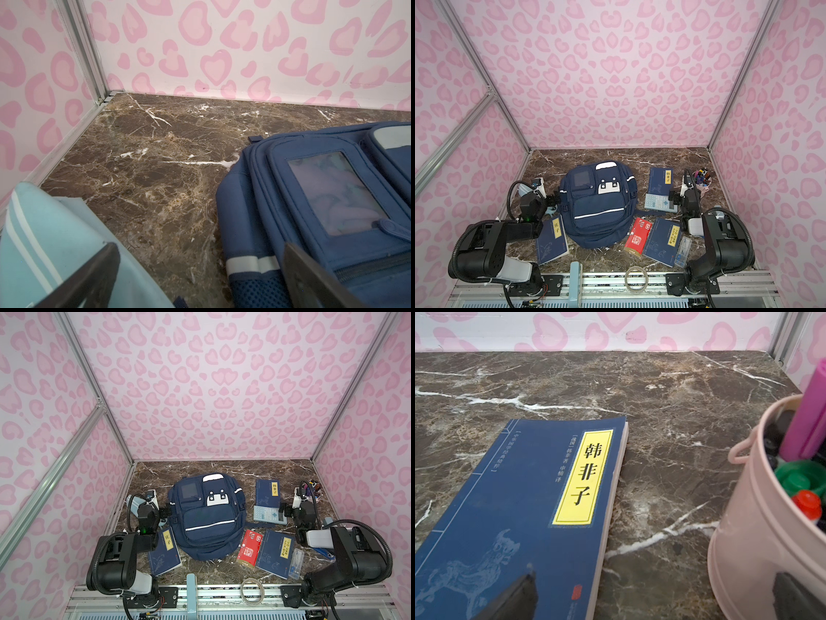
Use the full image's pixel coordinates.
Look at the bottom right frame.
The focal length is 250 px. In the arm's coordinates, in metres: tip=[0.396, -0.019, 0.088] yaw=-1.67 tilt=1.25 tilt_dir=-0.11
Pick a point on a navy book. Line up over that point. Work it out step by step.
Navy book: pixel (518, 528)
Going straight down, the gripper lands at: (647, 619)
Offset right in the image ≈ -0.095 m
Offset up in the image ≈ 0.051 m
Image right, in the arm's axes = (cos(yaw), sin(yaw)) = (cos(-1.67), sin(-1.67)) = (-0.099, -0.995)
Image up, in the arm's axes = (-sin(yaw), cos(yaw)) = (0.995, -0.099)
Move = offset right × image right + offset up × image up = -0.095 × (-0.099, -0.995) + 0.051 × (0.995, -0.099) = (0.060, 0.089) m
New position = tip + move = (0.396, -0.019) + (0.060, 0.089) = (0.456, 0.070) m
Distance to move = √(0.060² + 0.089²) = 0.107 m
Lined up before the move (within 0.02 m)? 0.107 ≥ 0.02, so no
